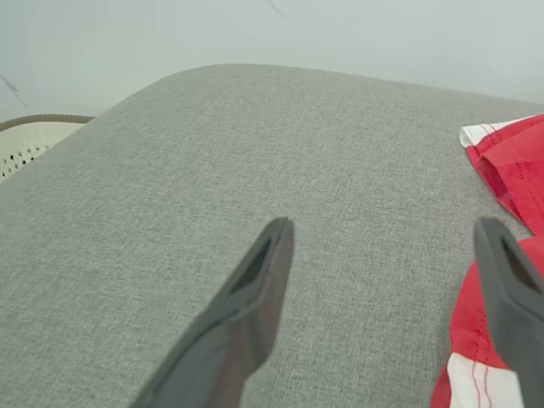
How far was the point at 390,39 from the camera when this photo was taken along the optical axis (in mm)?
542

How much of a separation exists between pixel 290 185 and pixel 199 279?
0.077 meters

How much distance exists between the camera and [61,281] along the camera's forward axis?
0.764ft

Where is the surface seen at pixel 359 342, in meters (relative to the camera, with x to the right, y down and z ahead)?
(0.035, 0.056, 0.182)

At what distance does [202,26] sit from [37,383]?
52.0 cm

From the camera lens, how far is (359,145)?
0.298 m

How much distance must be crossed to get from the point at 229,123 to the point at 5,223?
14.4cm

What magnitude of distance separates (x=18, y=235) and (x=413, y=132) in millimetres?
241

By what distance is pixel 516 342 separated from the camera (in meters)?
0.071

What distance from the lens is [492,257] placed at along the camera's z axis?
80 millimetres

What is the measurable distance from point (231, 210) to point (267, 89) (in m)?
0.169

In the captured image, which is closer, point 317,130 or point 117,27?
point 317,130

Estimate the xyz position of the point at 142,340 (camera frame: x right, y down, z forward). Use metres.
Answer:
(-0.051, 0.055, 0.200)

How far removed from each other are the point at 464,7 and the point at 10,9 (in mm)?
619

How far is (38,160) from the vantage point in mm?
340

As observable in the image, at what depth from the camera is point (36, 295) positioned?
0.751ft

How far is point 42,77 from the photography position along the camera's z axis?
0.747 metres

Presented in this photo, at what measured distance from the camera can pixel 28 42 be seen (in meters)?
0.722

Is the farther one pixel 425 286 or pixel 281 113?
pixel 281 113

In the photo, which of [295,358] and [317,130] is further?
[317,130]

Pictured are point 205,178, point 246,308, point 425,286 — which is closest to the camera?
point 246,308

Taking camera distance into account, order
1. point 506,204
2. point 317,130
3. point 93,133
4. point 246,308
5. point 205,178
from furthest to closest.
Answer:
point 93,133 → point 317,130 → point 205,178 → point 506,204 → point 246,308

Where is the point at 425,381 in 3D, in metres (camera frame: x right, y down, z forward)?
(0.057, 0.068, 0.166)
